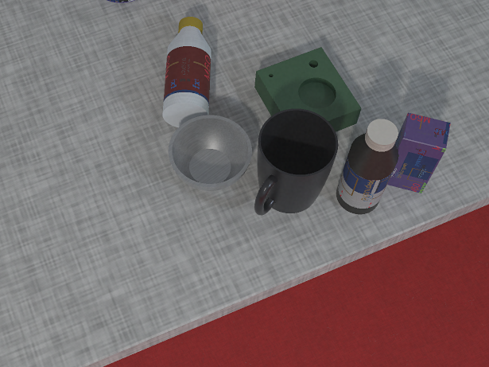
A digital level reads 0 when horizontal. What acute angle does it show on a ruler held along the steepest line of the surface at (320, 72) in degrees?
0°
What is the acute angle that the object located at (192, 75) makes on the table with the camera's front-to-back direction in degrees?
4°
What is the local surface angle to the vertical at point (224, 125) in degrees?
14°
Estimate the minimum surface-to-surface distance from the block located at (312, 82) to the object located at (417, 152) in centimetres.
6 cm
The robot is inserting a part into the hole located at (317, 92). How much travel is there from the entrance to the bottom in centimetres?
1 cm
